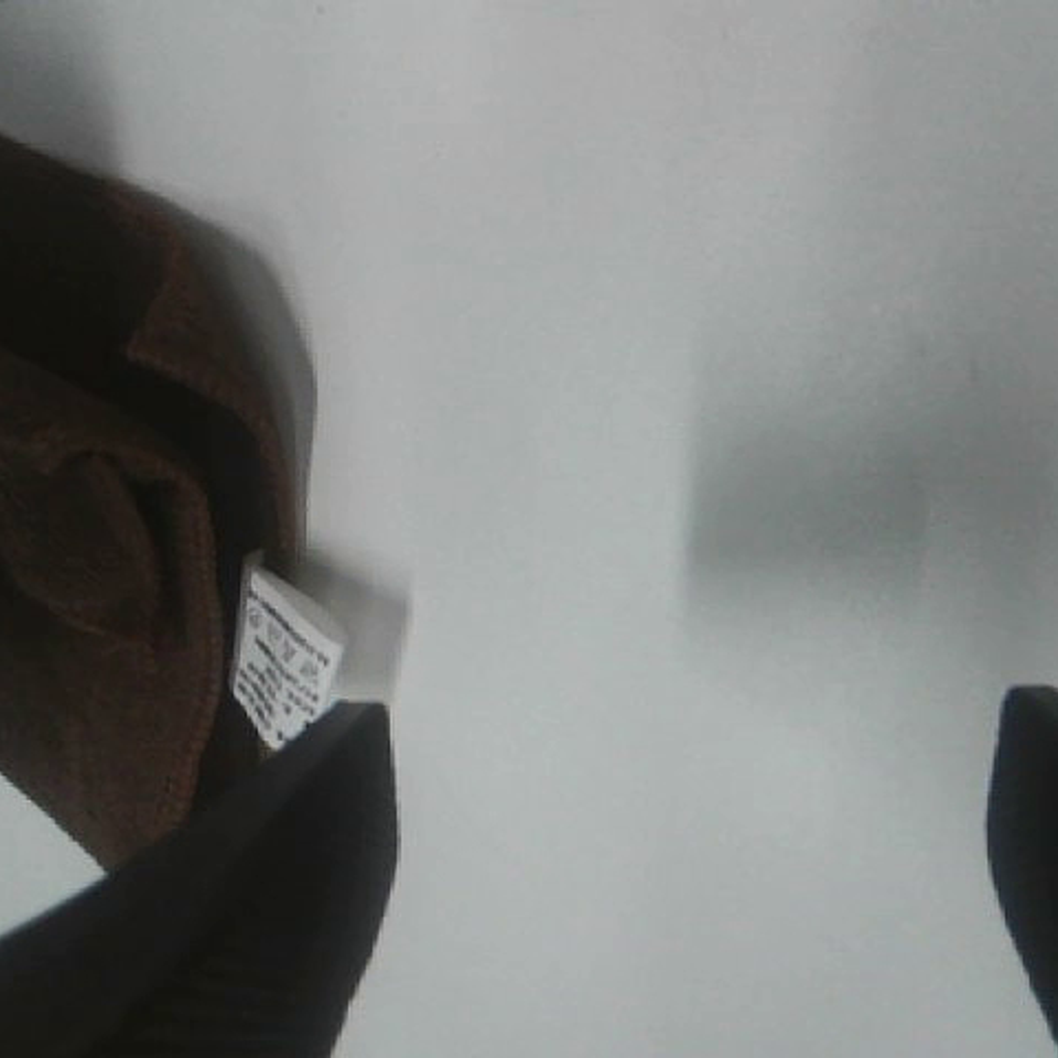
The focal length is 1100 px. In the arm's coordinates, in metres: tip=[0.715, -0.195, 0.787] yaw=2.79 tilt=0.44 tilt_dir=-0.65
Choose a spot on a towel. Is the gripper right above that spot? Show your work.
Towel: at (89, 554)
Spot straight below the gripper: (804, 641)
Gap right in the picture ≈ -0.149 m
Gap up in the picture ≈ -0.007 m (measured parallel to the ground, though from here the point appears above the landing spot)
Picture right, in the arm's axes = (cos(yaw), sin(yaw)) = (cos(2.79), sin(2.79)) = (-0.939, 0.344)
Picture up, in the arm's axes = (-sin(yaw), cos(yaw)) = (-0.344, -0.939)
Move = gap right × picture right + gap up × picture up = -0.149 × (-0.939, 0.344) + (-0.007) × (-0.344, -0.939) = (0.142, -0.045) m
Goal = tip + move = (0.715, -0.195) + (0.142, -0.045) = (0.857, -0.240) m
Distance to move = √(0.142² + (-0.045)²) = 0.149 m
Lined up (within 0.02 m)? 0.149 ≥ 0.02, so no
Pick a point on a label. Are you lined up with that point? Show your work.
Label: at (289, 649)
Spot straight below the gripper: (804, 641)
Gap right in the picture ≈ -0.096 m
Gap up in the picture ≈ -0.017 m
Picture right, in the arm's axes = (cos(yaw), sin(yaw)) = (cos(2.79), sin(2.79)) = (-0.939, 0.344)
Picture up, in the arm's axes = (-sin(yaw), cos(yaw)) = (-0.344, -0.939)
Move = gap right × picture right + gap up × picture up = -0.096 × (-0.939, 0.344) + (-0.017) × (-0.344, -0.939) = (0.096, -0.017) m
Goal = tip + move = (0.715, -0.195) + (0.096, -0.017) = (0.811, -0.212) m
Distance to move = √(0.096² + (-0.017)²) = 0.097 m
Lined up (within 0.02 m)? 0.097 ≥ 0.02, so no
